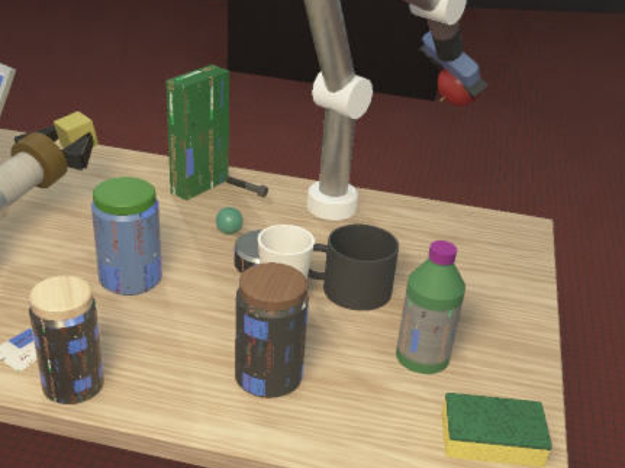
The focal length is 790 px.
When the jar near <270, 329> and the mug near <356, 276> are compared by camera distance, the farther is the mug.
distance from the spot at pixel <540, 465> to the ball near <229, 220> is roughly 21.3 in
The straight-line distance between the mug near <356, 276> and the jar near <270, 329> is 8.2 in.
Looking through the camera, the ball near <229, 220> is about 44.3 in away.
